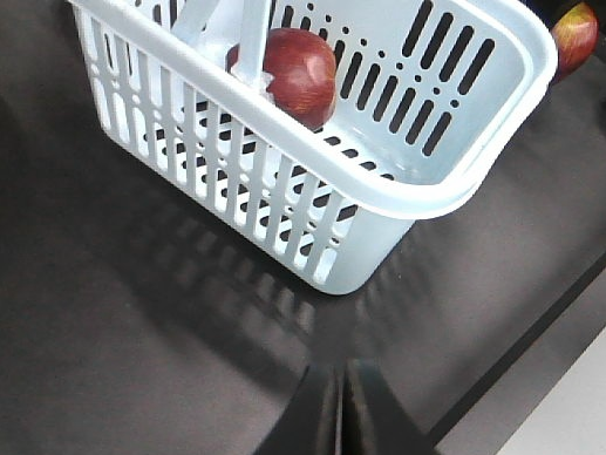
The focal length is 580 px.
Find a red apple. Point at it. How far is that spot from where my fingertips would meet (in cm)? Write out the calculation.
Where the fingertips would meet: at (340, 400), depth ≈ 12.0 cm
Red apple: at (299, 59), depth ≈ 40.8 cm
Forward = object depth − fingertip depth = 40.8 − 12.0 = 28.8 cm
Right of the fingertips ≈ -2.8 cm
Down from the fingertips ≈ -16.6 cm
Total distance = √(forward² + right² + down²) = √(28.8² + (-2.8)² + (-16.6)²) = 33.4 cm
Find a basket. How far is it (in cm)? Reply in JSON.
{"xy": [465, 75], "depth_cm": 41.8}
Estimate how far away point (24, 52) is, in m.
0.443
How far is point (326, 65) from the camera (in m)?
0.415
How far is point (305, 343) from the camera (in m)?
0.369
